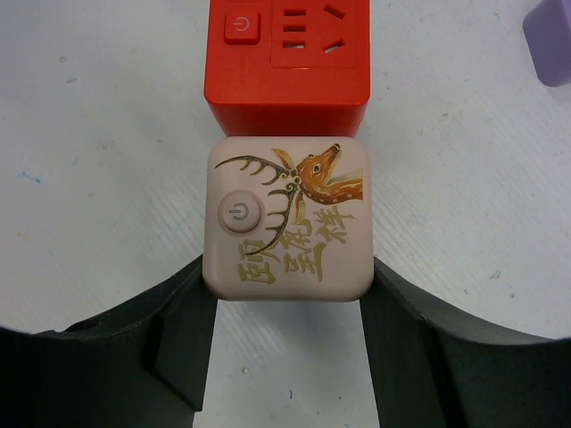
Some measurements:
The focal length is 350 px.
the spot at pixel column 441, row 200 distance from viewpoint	8 inches
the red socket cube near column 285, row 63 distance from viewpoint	5 inches
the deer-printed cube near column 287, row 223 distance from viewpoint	4 inches
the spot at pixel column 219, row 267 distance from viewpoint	4 inches
